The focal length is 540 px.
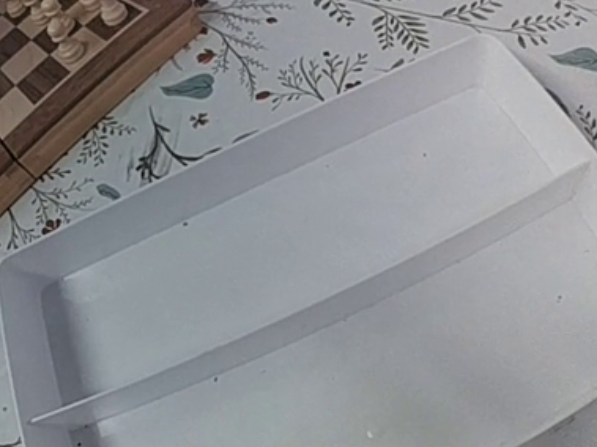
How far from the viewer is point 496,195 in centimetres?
23.8

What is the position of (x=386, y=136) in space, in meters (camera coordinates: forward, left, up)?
(0.261, -0.044, 0.043)

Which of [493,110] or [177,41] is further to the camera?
[177,41]

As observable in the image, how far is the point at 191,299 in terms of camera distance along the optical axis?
239 mm

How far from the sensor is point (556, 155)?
22.9 centimetres

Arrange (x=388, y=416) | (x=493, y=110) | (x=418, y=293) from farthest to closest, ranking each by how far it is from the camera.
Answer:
(x=493, y=110), (x=418, y=293), (x=388, y=416)

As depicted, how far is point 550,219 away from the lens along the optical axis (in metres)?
0.227

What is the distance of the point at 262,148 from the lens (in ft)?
0.782

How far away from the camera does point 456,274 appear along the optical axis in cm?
22.4

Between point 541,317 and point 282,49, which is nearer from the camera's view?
point 541,317

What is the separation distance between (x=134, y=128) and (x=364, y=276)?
6.23 inches

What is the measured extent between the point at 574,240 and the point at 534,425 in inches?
3.26

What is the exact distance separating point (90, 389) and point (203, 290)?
2.80 inches

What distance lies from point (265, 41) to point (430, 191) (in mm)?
139

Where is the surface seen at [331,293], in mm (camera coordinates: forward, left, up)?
(230, -14, -30)

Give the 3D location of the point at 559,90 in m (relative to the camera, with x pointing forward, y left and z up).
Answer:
(0.260, -0.141, 0.070)

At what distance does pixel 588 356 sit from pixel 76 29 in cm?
34.0

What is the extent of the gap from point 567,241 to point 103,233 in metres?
0.213

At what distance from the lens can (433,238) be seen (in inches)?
9.19

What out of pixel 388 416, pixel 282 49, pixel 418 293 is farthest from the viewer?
pixel 282 49

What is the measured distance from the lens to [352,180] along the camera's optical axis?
253 millimetres

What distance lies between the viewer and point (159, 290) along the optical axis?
244 mm

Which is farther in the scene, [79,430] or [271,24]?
[271,24]
